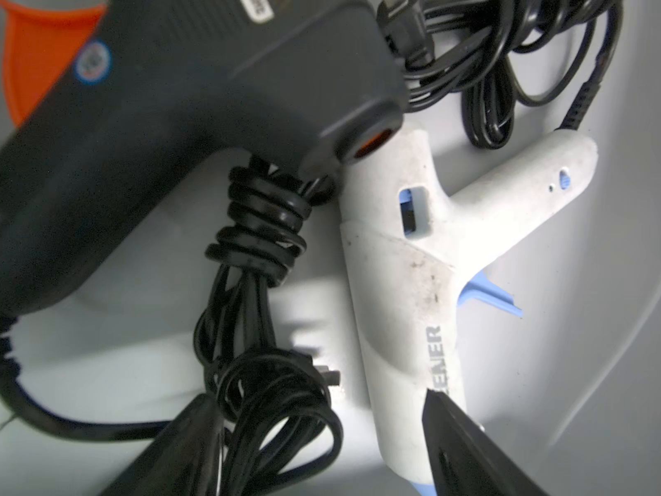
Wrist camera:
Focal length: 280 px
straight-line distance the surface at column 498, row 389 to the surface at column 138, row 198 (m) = 0.21
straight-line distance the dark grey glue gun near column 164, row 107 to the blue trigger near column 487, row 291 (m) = 0.15
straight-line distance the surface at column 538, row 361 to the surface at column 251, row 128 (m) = 0.21
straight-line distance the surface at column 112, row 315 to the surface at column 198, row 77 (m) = 0.09
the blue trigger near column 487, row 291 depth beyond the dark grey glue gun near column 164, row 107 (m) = 0.08
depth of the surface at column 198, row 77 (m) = 0.06
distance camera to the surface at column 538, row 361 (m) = 0.18
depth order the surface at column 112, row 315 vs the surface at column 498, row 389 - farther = surface at column 498, row 389
